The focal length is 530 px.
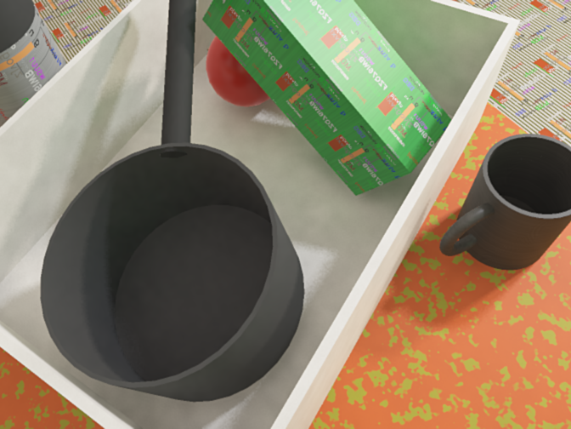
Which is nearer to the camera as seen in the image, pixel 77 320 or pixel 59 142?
pixel 77 320

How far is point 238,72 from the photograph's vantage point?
18.98 inches

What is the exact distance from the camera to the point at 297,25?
0.392 meters

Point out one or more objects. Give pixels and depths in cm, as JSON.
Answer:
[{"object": "mug", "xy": [528, 186], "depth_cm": 45.3}, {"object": "pot", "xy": [173, 261], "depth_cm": 43.9}]

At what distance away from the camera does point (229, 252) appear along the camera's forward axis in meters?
0.430

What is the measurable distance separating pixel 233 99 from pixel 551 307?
0.326m

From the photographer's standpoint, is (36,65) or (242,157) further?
(242,157)

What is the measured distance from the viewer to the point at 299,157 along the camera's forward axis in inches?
20.02

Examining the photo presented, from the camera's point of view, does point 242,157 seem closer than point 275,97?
No

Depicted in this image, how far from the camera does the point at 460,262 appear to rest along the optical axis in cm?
44.9

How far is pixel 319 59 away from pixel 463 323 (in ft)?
0.763

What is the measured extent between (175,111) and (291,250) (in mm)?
133

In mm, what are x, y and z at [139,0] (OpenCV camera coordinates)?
(-130, -190, 460)

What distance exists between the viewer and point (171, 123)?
1.249ft

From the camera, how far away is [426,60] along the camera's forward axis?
19.19 inches

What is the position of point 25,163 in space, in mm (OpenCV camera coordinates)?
(-216, -42, 423)

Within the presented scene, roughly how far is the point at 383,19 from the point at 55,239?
0.335 metres

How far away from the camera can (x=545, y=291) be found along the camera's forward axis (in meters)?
0.433
